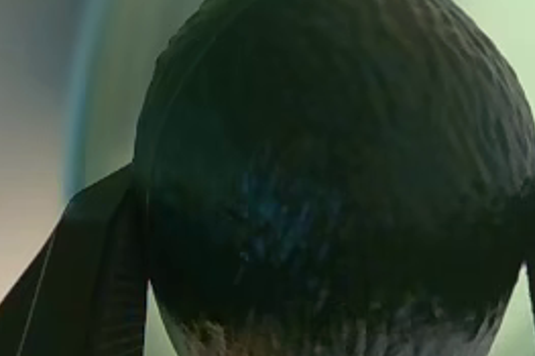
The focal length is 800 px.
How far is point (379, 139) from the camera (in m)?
0.094
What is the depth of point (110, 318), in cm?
9.5
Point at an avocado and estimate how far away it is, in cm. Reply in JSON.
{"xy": [336, 169], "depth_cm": 9.3}
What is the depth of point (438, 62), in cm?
9.9
